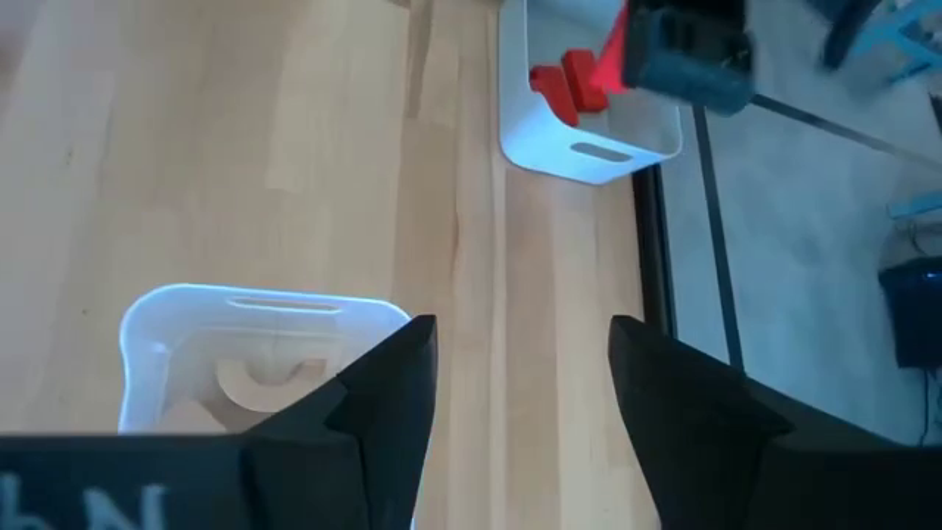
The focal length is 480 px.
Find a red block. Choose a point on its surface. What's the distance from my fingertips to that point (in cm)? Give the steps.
Where the fingertips would meet: at (517, 344), depth: about 10.9 cm
Red block: at (590, 100), depth: about 46.2 cm
Ahead = object depth - fingertip depth = 46.2 - 10.9 = 35.3 cm
Right of the fingertips: about 10.6 cm
Down from the fingertips: about -17.5 cm
Straight-line distance = sqrt(ahead^2 + right^2 + down^2) = sqrt(35.3^2 + 10.6^2 + (-17.5)^2) = 40.8 cm
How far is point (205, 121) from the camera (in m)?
0.319
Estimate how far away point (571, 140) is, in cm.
36.6
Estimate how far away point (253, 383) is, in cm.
27.0
